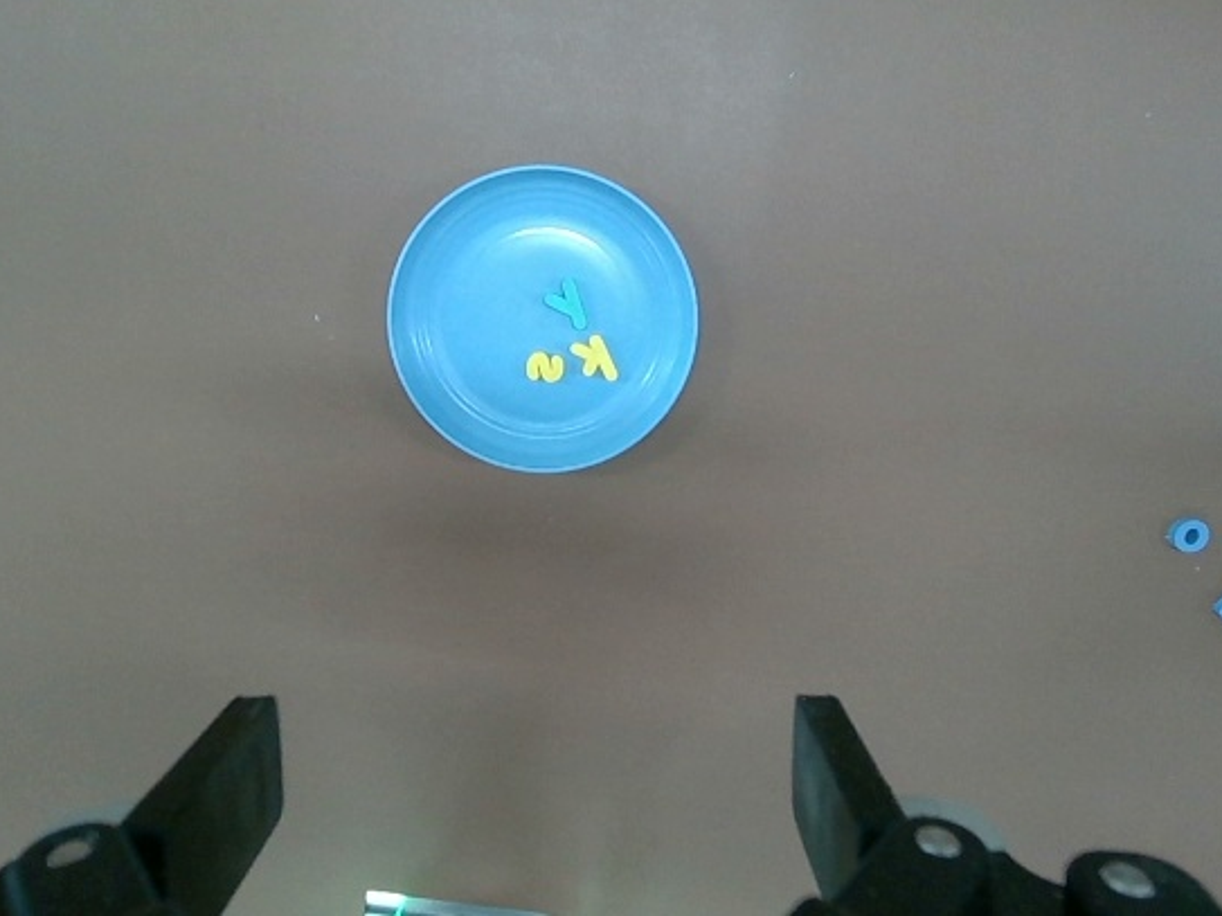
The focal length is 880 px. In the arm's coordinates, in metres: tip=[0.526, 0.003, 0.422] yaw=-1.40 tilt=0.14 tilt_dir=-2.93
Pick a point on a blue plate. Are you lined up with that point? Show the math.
Blue plate: pixel (471, 318)
Going straight down, the gripper lands at: (574, 331)
Offset right in the image ≈ -0.068 m
Offset up in the image ≈ 0.011 m
Image right, in the arm's axes = (cos(yaw), sin(yaw)) = (cos(-1.40), sin(-1.40)) = (0.170, -0.985)
Image up, in the arm's axes = (-sin(yaw), cos(yaw)) = (0.985, 0.170)
Move = offset right · image right + offset up · image up = -0.068 · (0.170, -0.985) + 0.011 · (0.985, 0.170) = (-0.001, 0.069) m
Target = tip + move = (0.526, 0.003) + (-0.001, 0.069) = (0.525, 0.072) m
Length of the move = √((-0.001)² + 0.069²) = 0.069 m
Lined up (within 0.02 m)? 0.069 ≥ 0.02, so no
